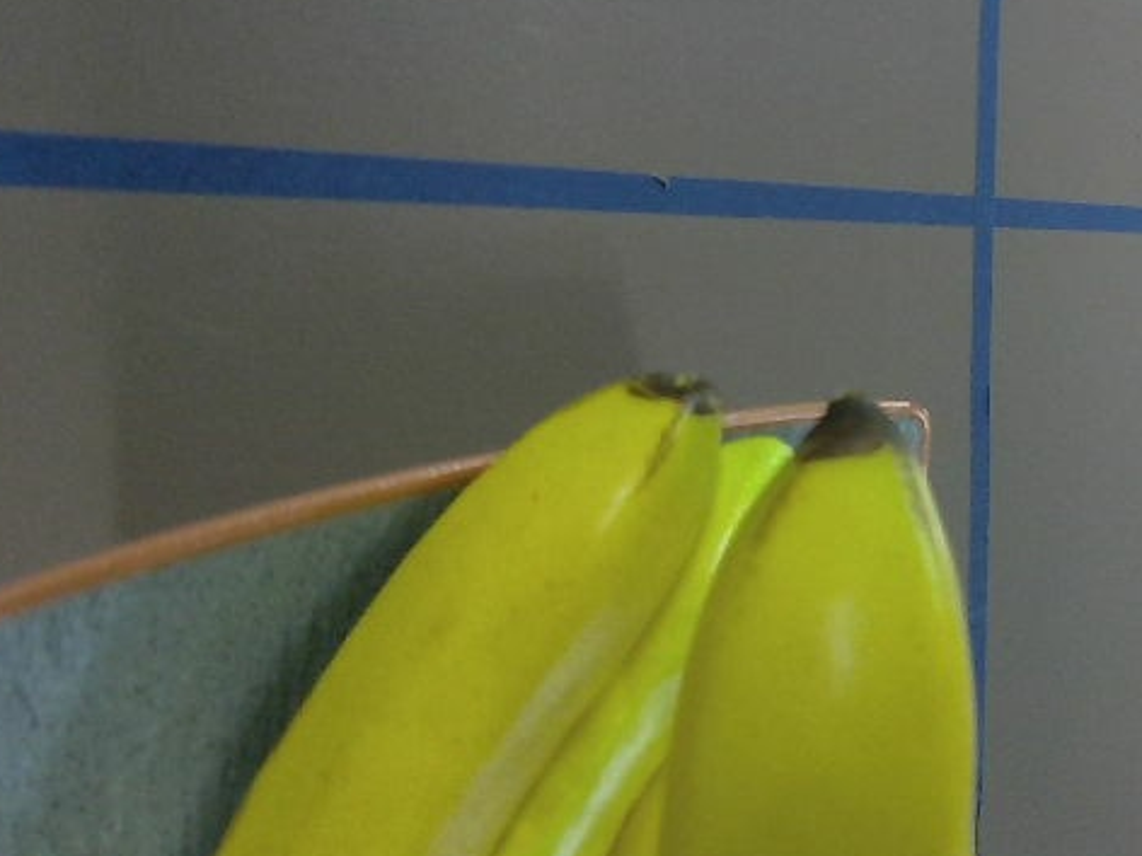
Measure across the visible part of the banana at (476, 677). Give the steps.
Physical size ≈ 3.8 cm
Opposite edges: (370, 607), (564, 734)
Apparent size = √((564 − 370)² + (734 − 607)²) = 232 px
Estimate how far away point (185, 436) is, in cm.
22.8
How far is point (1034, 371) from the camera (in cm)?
40.3
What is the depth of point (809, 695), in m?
0.117
